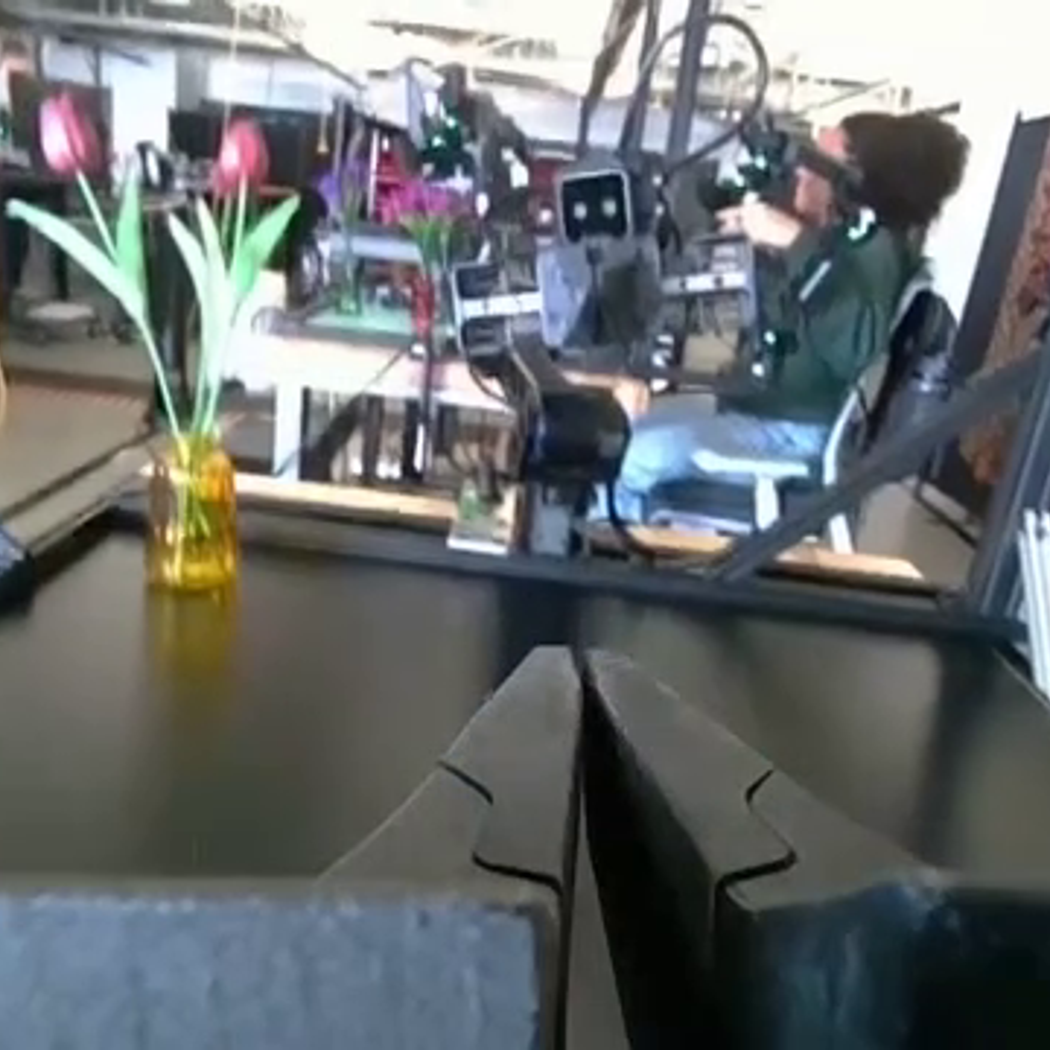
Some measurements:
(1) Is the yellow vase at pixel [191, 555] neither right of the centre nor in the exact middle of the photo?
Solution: yes
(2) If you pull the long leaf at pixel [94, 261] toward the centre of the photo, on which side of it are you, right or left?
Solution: right
